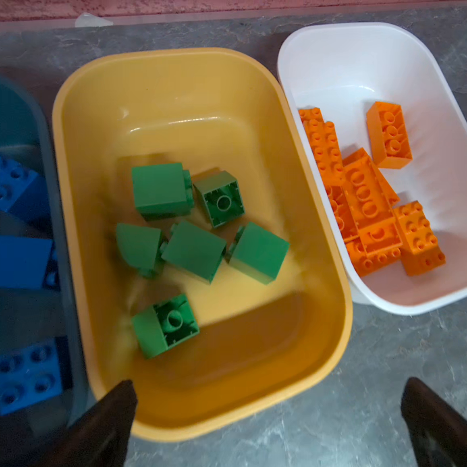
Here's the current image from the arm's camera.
how far forward along the tool axis is the white container at <345, 66> relative to the finger tips
=> 0.273 m
How do I reposition the tool tip sideways and up or down so it's aimed at the white container at <345, 66>?
=> right 0.086 m, up 0.112 m
image from the wrist: is it up or down to get on the orange brick at <391, 150>
=> up
How far is the orange brick at <391, 150> displaced sideways from the gripper fingers?
=> right 0.129 m
How far forward until the jaws are level with the green brick at <259, 249>?
=> 0.129 m
For alignment with the mustard yellow plastic tub at <195, 108>, how much vertical motion in the tool frame does the gripper need?
=> up 0.076 m
How much more must the gripper move forward for its fingers to be level with the mustard yellow plastic tub at <195, 108>?
=> 0.219 m
